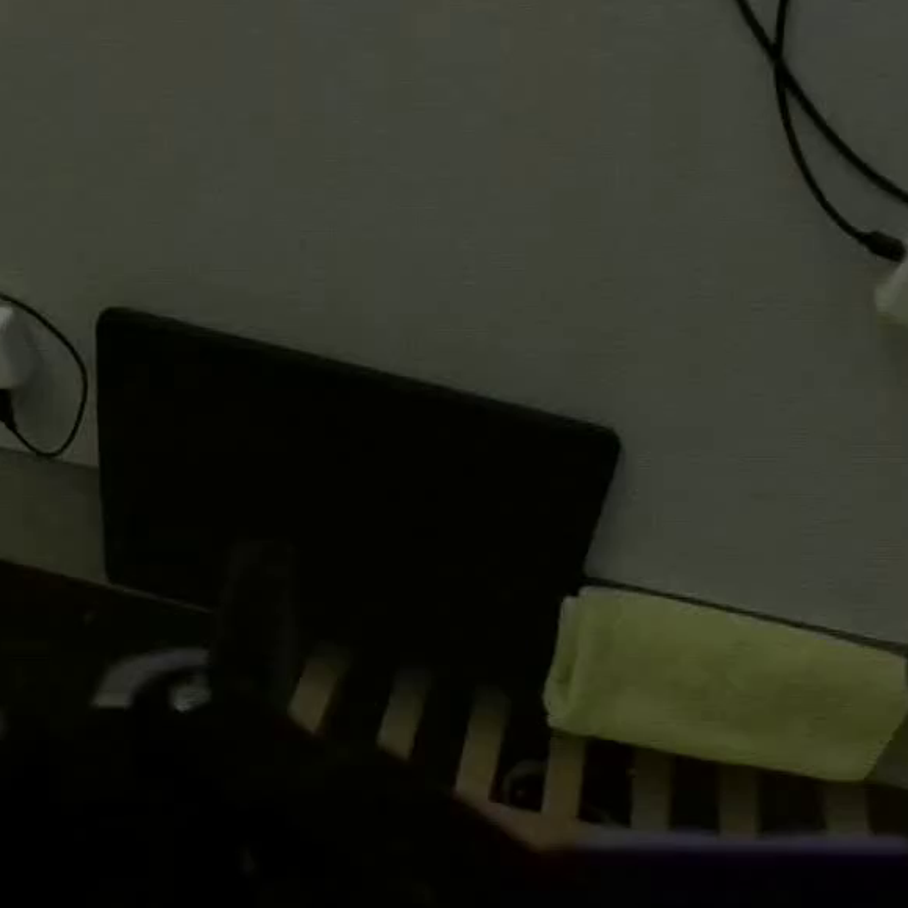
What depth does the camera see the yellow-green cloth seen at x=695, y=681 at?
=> 687 mm.
